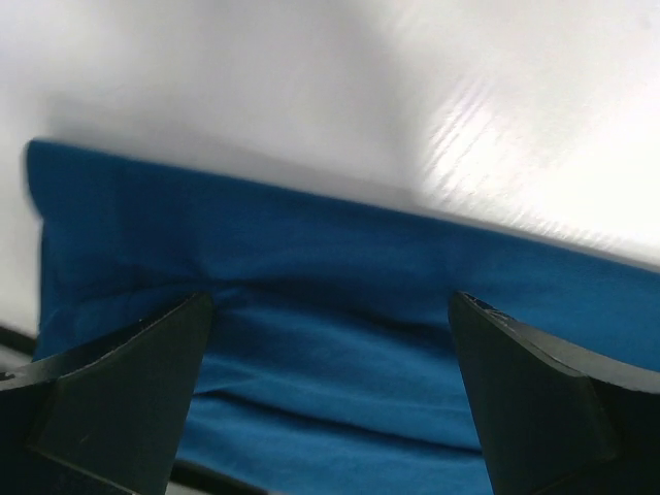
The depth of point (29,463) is 6.4 centimetres.
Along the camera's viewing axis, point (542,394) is 8.2 centimetres out.
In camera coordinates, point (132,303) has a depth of 14.9 centimetres.
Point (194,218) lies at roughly 13.7 centimetres from the camera.
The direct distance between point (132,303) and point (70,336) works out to 2.9 centimetres.
